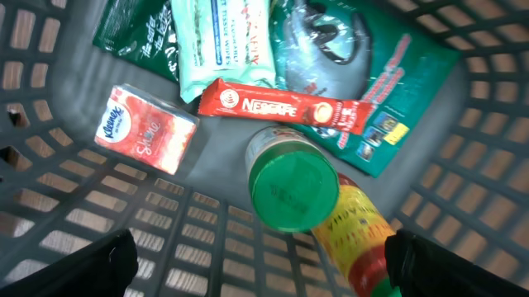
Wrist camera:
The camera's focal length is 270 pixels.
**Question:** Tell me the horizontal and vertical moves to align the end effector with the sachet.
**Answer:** Roughly 1.4 cm right and 0.3 cm up.

